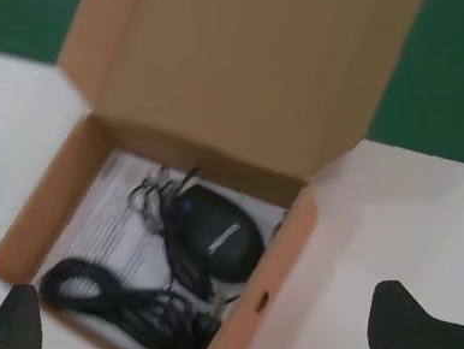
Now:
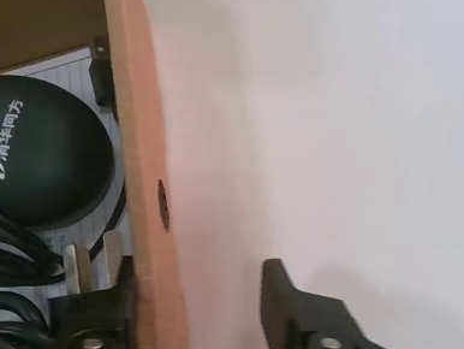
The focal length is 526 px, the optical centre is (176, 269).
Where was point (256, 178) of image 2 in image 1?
[332, 300]
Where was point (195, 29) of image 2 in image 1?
[327, 222]
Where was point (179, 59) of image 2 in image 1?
[315, 233]
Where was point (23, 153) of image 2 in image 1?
[232, 255]
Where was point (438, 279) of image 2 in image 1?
out of view
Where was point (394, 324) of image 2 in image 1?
out of view
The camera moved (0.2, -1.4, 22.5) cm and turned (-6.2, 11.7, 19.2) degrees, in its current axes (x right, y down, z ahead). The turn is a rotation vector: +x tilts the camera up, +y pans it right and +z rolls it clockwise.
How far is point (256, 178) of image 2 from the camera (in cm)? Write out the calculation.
Match in image 1: (332, 300)
Lens distortion: small
Without the rotation = (332, 300) rotated by (6.2, -11.7, -19.2) degrees = (215, 210)
Disparity in x = 215 - 256 = -41 px
Pixels from centre = 215 - 176 = 39 px
Depth = (focal length · move right - pixels from centre · move ahead) / disparity = (526 · 0.2 - 39 · 22.5) / (-41) = (105.2 - 877.5) / (-41) = -772.3 / (-41) = 18.8 cm
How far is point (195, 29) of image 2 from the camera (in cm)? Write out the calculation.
Match in image 1: (327, 222)
Lens distortion: small
Without the rotation = (327, 222) rotated by (6.2, -11.7, -19.2) degrees = (187, 138)
Disparity in y = 138 - 29 = 109 px
Pixels from centre = 138 - 269 = -131 px
Depth = (focal length · move down - pixels from centre · move ahead) / disparity = (526 · (-1.4) - (-131) · 22.5) / 109 = (-736.4 - (-2947.5)) / 109 = 2211.1 / 109 = 20.3 cm
